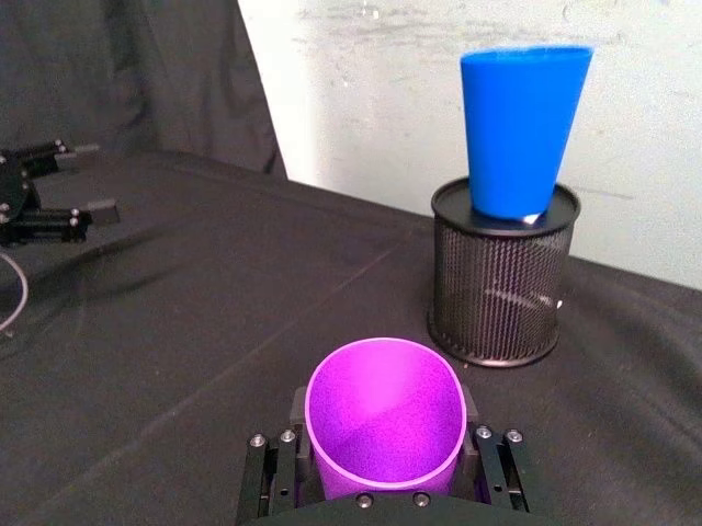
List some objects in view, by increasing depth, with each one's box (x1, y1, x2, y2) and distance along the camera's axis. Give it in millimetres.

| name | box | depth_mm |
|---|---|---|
| blue cup | [461, 46, 592, 220] | 202 |
| black mesh metal container | [428, 179, 579, 367] | 250 |

